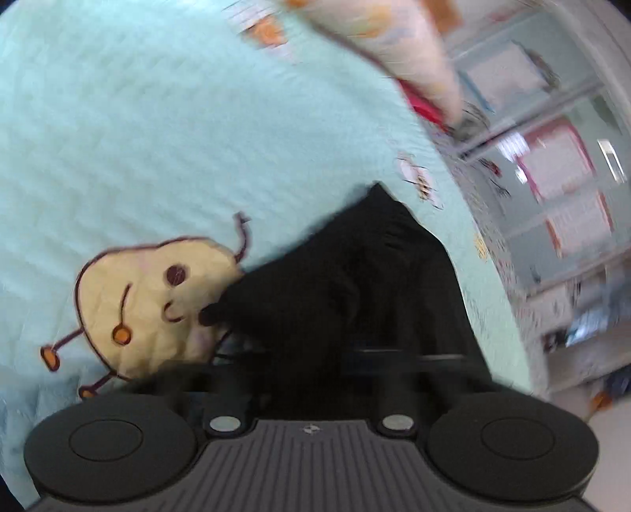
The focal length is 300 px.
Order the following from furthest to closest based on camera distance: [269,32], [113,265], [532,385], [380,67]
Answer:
[532,385] > [380,67] > [269,32] > [113,265]

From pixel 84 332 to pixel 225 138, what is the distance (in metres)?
0.160

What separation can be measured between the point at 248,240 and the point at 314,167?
0.122 meters

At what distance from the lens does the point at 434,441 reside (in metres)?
0.051

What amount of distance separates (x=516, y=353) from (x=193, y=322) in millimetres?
813

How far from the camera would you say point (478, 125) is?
1.805 metres

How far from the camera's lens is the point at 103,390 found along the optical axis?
89mm

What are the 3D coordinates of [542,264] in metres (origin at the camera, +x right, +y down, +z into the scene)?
(1.917, -0.035, 1.858)

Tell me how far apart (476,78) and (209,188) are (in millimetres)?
2469

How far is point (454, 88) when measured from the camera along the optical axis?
88.4cm

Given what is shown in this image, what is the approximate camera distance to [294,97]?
0.284 metres

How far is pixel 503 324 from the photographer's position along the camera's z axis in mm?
593

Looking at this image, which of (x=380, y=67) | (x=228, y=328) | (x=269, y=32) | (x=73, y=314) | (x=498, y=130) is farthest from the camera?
(x=498, y=130)

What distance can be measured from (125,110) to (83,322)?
13.0 cm

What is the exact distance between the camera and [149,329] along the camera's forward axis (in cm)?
11.4

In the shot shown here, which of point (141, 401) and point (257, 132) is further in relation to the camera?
point (257, 132)

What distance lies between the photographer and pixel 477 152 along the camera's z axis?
6.210ft

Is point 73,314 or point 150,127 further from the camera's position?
point 150,127

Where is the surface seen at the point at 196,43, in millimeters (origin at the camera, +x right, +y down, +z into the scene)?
(-106, -209, 197)

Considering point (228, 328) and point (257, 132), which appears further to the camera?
point (257, 132)

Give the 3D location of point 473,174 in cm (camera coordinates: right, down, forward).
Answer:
(128.7, -74.0, 197.3)

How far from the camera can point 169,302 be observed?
0.126 meters

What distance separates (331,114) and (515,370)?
0.718 meters
